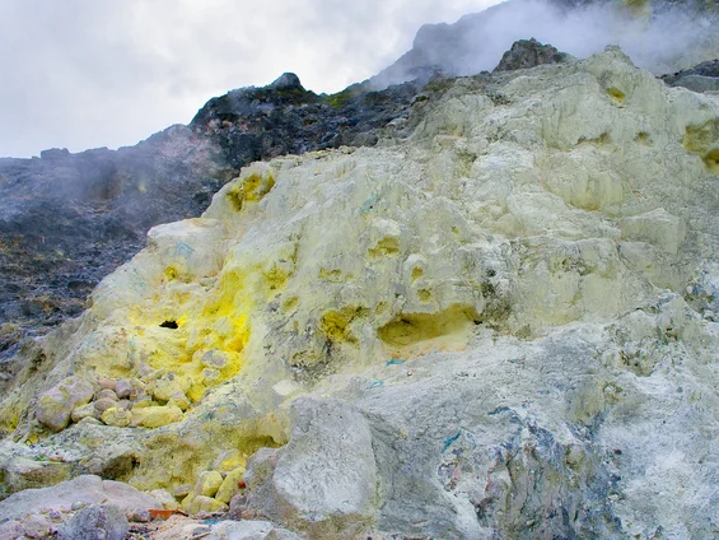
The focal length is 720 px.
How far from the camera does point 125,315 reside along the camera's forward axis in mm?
9087

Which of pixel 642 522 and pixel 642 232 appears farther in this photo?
pixel 642 232

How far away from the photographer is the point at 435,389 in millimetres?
5940

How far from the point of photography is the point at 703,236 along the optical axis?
7584mm

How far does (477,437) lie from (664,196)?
4286mm

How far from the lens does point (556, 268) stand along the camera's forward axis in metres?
6.99

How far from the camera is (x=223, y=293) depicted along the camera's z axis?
9.07m

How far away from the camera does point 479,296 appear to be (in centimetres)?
703

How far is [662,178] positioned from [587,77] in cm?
185

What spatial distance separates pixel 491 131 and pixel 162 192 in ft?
40.5

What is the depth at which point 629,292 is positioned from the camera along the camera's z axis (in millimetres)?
6792

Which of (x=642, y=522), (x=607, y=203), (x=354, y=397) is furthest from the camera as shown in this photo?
(x=607, y=203)

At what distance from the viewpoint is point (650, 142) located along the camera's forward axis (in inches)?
342

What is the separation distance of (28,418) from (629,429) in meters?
6.16

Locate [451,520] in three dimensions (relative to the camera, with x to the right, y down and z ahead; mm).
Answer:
(633, 1728, 4937)

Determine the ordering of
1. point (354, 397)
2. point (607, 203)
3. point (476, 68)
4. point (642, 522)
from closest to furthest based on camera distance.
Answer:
point (642, 522)
point (354, 397)
point (607, 203)
point (476, 68)

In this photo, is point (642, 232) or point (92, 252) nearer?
point (642, 232)

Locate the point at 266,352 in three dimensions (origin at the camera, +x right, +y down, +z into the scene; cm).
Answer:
(-102, 90, 787)

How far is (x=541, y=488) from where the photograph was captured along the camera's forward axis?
5.17 metres

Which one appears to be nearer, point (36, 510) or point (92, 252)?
point (36, 510)

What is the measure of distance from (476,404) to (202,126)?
1758 cm

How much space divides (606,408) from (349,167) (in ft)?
17.0

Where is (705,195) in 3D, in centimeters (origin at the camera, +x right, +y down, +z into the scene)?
(399, -86, 821)
